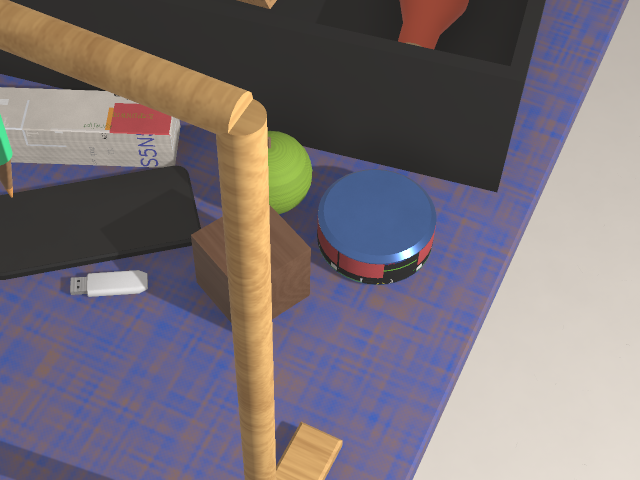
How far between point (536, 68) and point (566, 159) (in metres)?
0.765

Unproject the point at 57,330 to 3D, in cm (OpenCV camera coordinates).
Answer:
(-18.2, 6.3, 75.2)

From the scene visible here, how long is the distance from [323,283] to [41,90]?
265 mm

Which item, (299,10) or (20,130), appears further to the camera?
(299,10)

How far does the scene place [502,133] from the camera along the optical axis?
30.71 inches

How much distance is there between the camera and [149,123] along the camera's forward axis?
813mm

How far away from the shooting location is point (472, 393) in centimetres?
141.3

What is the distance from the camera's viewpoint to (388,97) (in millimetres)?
785

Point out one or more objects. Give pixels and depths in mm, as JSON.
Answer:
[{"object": "can", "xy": [376, 226], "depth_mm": 767}]

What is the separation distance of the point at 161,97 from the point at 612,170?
4.532 feet

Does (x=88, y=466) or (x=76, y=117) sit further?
(x=76, y=117)

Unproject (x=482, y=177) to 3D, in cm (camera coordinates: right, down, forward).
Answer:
(12.3, -4.7, 82.3)

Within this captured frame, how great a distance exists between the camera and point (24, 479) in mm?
687

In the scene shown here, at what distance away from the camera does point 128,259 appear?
78.8 centimetres

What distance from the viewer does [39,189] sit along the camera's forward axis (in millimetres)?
814

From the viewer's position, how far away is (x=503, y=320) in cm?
148.0

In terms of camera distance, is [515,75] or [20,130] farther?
[20,130]

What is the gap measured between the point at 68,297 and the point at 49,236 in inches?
2.02
